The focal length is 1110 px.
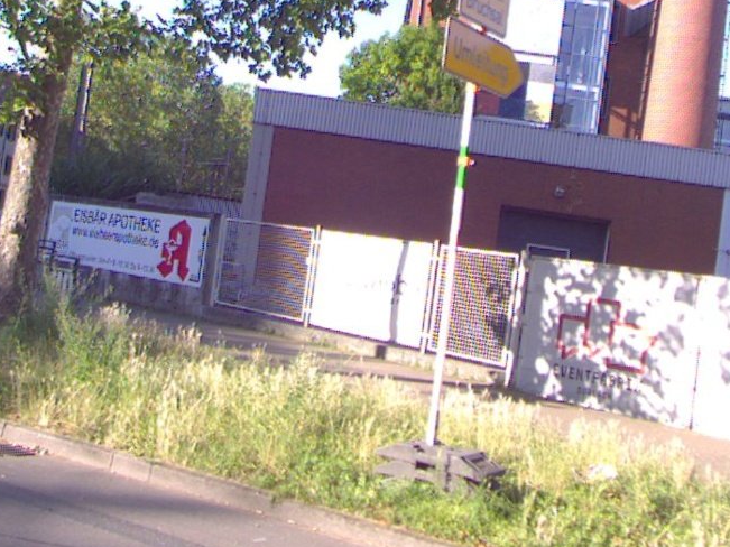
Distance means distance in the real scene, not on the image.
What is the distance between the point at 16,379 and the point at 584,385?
26.6 ft

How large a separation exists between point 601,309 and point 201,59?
6.78 metres

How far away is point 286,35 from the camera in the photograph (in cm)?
1615

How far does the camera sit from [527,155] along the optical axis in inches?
1030

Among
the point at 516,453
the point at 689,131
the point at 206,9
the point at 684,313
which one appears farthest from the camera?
the point at 689,131

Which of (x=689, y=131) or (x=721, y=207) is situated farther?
(x=689, y=131)

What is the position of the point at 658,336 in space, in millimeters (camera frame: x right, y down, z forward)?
(3569, 732, 13822)

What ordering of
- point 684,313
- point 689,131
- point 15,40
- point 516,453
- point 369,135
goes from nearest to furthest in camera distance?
1. point 516,453
2. point 15,40
3. point 684,313
4. point 369,135
5. point 689,131

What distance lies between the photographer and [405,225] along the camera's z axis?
26167 millimetres

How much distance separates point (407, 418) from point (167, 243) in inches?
480

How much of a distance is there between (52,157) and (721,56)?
4587 cm

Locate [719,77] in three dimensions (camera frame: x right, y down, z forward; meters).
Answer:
(16.48, -8.79, 52.43)

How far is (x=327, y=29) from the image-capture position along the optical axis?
603 inches

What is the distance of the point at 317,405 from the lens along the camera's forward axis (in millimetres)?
8875

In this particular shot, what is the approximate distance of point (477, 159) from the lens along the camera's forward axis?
26.2 metres

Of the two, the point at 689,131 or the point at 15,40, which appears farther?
the point at 689,131

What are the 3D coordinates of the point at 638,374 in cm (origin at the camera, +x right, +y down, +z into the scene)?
(337, 120, 1401)

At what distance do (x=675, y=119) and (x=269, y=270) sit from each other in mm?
31091

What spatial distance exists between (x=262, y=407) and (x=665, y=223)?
19.3 meters

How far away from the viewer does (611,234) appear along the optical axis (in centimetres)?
2624

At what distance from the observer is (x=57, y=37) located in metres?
11.9

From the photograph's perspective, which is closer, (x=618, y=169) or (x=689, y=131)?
(x=618, y=169)

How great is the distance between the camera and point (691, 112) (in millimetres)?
51578
